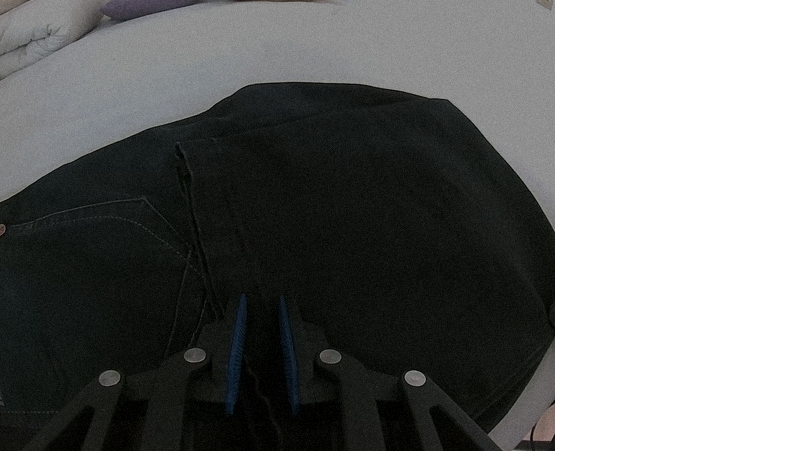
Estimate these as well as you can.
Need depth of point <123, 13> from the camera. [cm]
60.0 centimeters

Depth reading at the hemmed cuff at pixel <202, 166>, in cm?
16.3 centimeters

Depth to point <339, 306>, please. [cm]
12.4 centimeters

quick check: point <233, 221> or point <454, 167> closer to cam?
Point <233, 221>

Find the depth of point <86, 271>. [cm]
13.3 centimeters

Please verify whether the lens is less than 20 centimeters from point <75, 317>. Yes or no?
Yes

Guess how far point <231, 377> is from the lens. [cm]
7.1 centimeters

